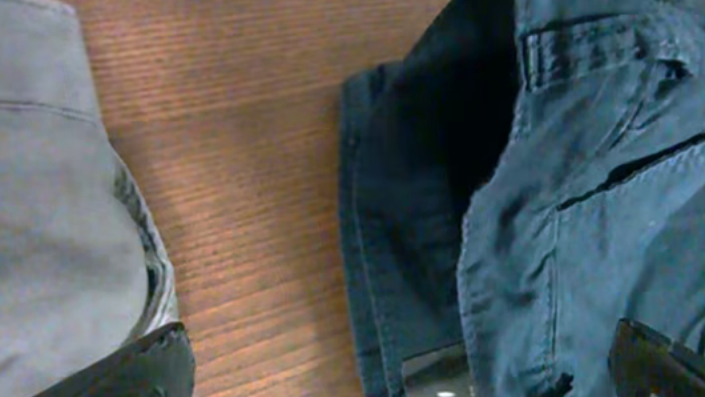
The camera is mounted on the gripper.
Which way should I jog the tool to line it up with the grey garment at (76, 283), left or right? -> left
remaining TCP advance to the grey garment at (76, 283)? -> about 0.03 metres
